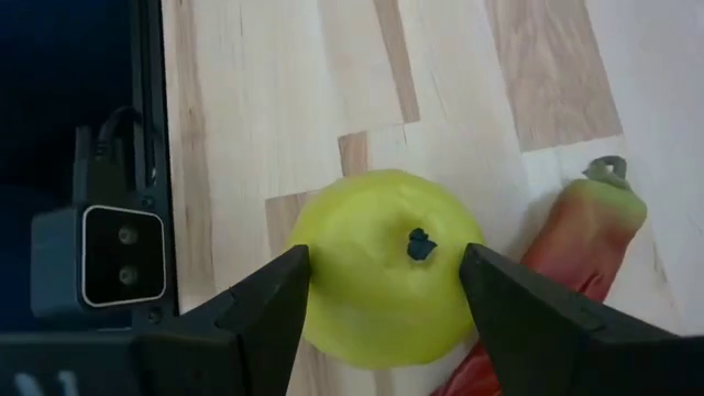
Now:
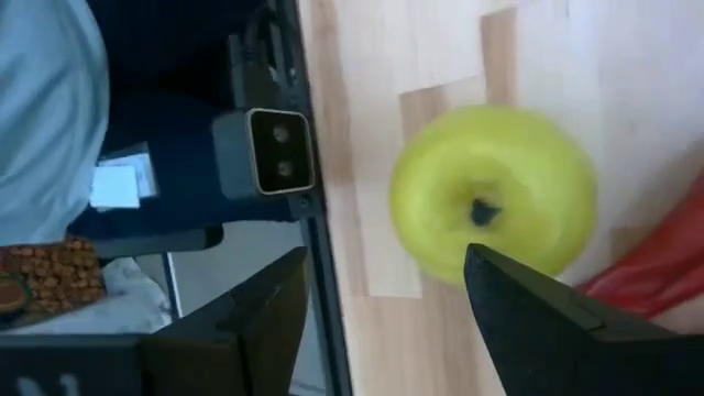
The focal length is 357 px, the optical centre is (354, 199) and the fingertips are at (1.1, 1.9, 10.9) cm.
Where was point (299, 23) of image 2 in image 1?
[167, 127]
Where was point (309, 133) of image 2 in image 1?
[165, 236]
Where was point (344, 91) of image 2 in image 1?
[209, 193]
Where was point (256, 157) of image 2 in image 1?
[86, 261]
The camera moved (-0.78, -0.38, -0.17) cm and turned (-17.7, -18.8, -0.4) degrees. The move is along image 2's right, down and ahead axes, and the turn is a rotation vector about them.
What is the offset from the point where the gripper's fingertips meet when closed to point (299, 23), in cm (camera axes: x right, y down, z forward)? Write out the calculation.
In image 1: (167, 127)
Lens distortion: small, but the point shifts too little to triangulate reliably
Estimated depth ≈ 20.4 cm
Right of the camera = (x − centre x) × depth / focal length = (299 − 354) × 20.4 / 357 = -3.1 cm
Down from the camera = (y − centre y) × depth / focal length = (23 − 199) × 20.4 / 357 = -10.1 cm
Offset = (right, down, depth) − fingertips = (-3.1, -10.1, 20.4) − (1.1, 1.9, 10.9) = (-4.2, -12.0, 9.5) cm
Would the fingertips close on that exact spot? no
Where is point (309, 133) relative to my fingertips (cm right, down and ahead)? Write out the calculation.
In image 1: (165, 236)
Lens distortion: small, but the point shifts too little to triangulate reliably
Estimated depth ≈ 20.5 cm
Right of the camera = (x − centre x) × depth / focal length = (309 − 354) × 20.5 / 357 = -2.6 cm
Down from the camera = (y − centre y) × depth / focal length = (133 − 199) × 20.5 / 357 = -3.8 cm
Offset = (right, down, depth) − fingertips = (-2.6, -3.8, 20.5) − (1.1, 1.9, 10.9) = (-3.7, -5.7, 9.6) cm
Would the fingertips close on that exact spot? no
